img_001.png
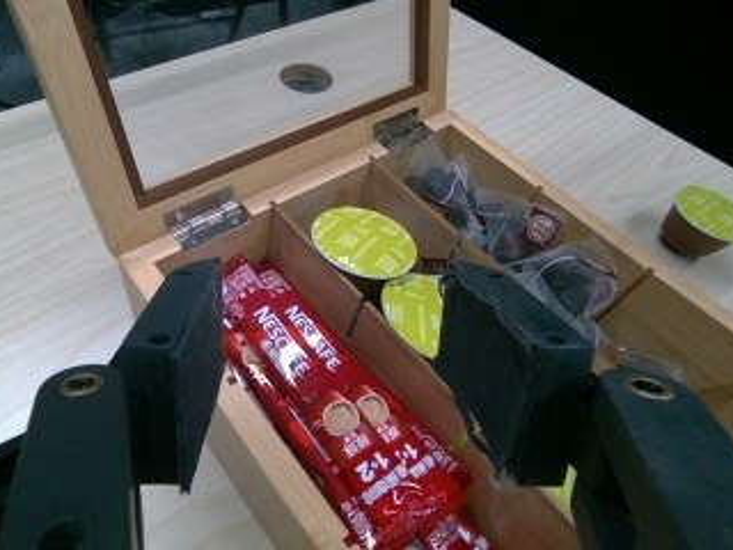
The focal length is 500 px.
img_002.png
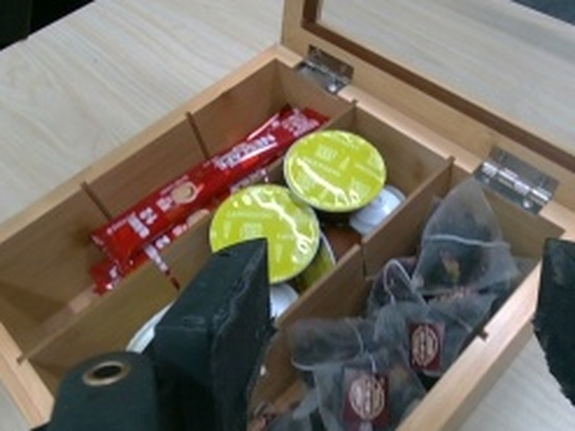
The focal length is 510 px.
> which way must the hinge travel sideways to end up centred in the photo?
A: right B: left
B: left
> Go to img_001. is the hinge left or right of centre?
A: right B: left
B: left
